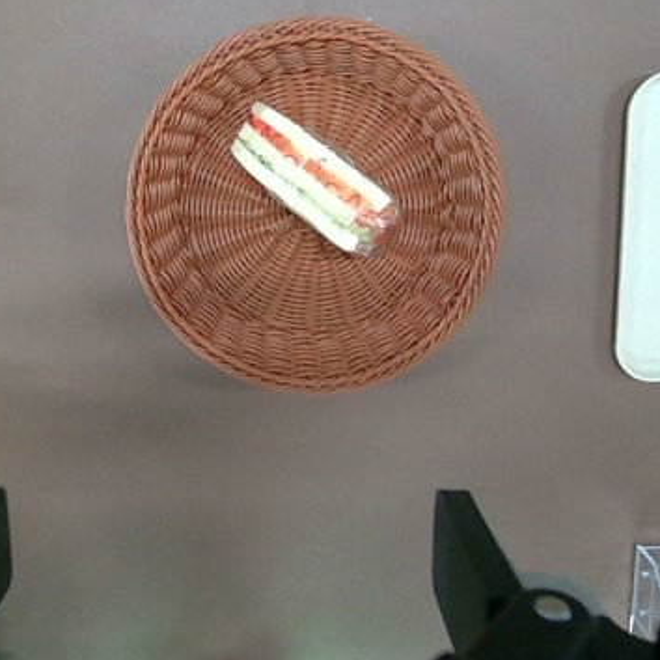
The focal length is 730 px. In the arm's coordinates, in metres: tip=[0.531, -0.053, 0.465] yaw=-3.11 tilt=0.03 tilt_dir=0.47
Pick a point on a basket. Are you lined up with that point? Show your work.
Basket: pixel (181, 280)
Where the gripper would land: (276, 236)
Gap right in the image ≈ -0.079 m
Gap up in the image ≈ -0.035 m
Image right, in the arm's axes = (cos(yaw), sin(yaw)) = (cos(-3.11), sin(-3.11)) = (-1.000, -0.032)
Image up, in the arm's axes = (-sin(yaw), cos(yaw)) = (0.032, -1.000)
Move = gap right · image right + gap up · image up = -0.079 · (-1.000, -0.032) + (-0.035) · (0.032, -1.000) = (0.078, 0.038) m
Target = tip + move = (0.531, -0.053) + (0.078, 0.038) = (0.609, -0.015) m
Length of the move = √(0.078² + 0.038²) = 0.087 m
Lined up (within 0.02 m)? 0.087 ≥ 0.02, so no
